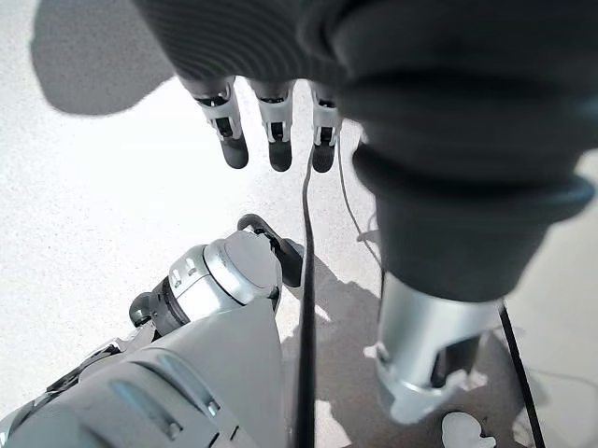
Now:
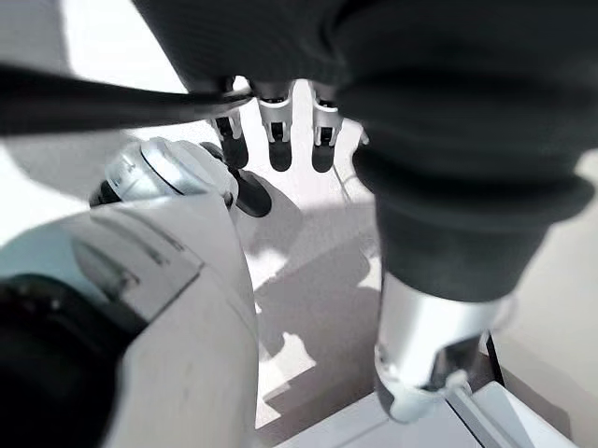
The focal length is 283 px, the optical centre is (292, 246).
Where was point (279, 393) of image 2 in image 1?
out of view
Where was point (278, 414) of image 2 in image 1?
out of view
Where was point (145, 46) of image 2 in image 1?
[206, 132]
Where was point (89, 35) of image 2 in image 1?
[159, 122]
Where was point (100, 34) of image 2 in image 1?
[169, 120]
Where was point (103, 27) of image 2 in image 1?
[172, 115]
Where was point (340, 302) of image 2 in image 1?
[374, 383]
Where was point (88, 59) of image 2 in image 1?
[155, 141]
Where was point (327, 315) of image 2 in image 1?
[359, 395]
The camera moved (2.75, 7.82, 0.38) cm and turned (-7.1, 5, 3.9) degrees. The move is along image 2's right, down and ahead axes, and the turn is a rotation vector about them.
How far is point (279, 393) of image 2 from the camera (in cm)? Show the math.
Same point in image 1: out of view, so can't triangulate
Depth ≈ 72.5 cm
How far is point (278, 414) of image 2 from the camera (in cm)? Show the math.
Same point in image 1: out of view, so can't triangulate
Depth ≈ 73.6 cm
